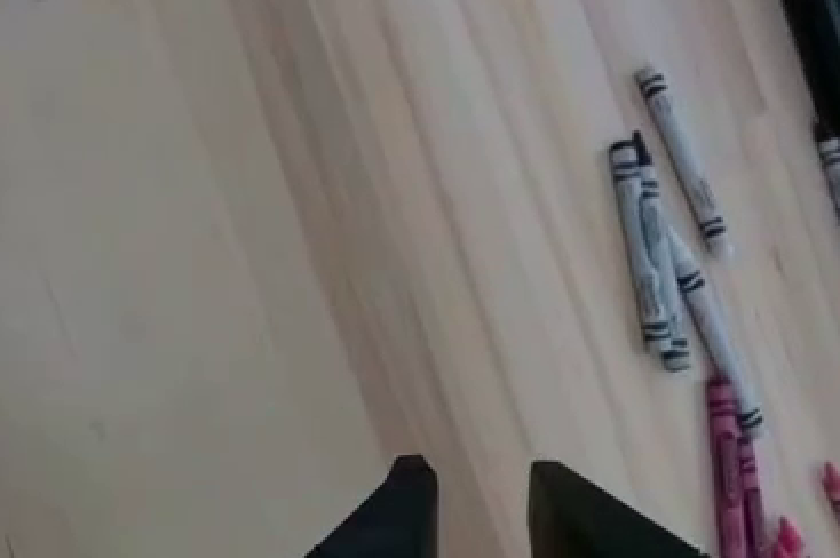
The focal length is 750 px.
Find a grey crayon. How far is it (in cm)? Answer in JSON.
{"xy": [648, 78], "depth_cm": 28.8}
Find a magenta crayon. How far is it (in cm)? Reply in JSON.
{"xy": [790, 538], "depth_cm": 30.0}
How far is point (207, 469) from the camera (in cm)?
19.3
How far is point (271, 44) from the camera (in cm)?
21.5
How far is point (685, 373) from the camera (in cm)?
28.6
